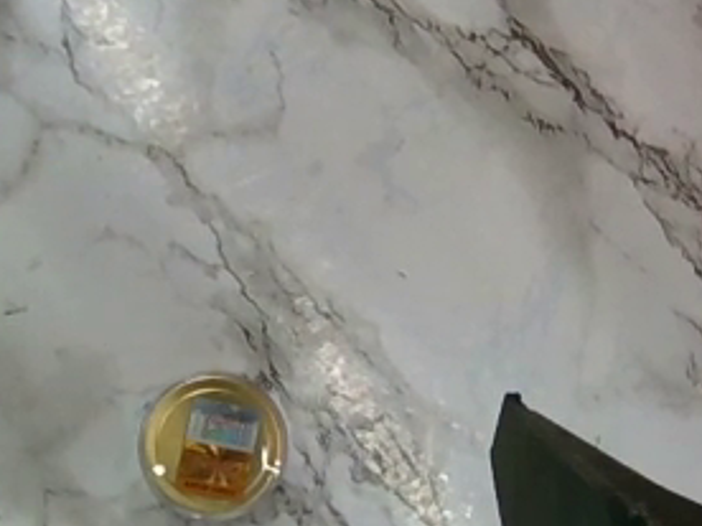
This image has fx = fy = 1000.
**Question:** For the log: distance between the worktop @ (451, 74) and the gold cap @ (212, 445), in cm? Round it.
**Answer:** 12

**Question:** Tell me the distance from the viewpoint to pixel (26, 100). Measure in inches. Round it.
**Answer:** 11

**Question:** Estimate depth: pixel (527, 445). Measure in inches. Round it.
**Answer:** 5

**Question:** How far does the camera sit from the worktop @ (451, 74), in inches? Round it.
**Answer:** 11

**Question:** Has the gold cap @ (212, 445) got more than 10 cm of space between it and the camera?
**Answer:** Yes

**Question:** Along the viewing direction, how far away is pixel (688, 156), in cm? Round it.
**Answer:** 30

